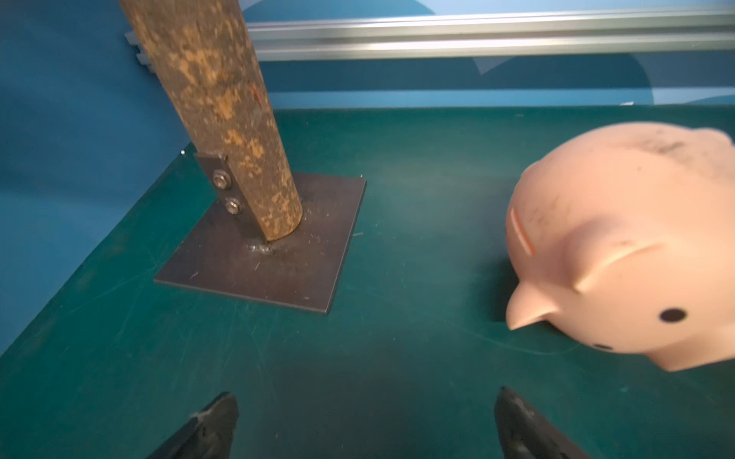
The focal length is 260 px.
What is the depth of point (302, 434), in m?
0.14
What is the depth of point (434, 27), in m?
0.29
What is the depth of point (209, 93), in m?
0.14
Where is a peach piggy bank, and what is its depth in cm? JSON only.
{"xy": [621, 217], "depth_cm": 10.1}
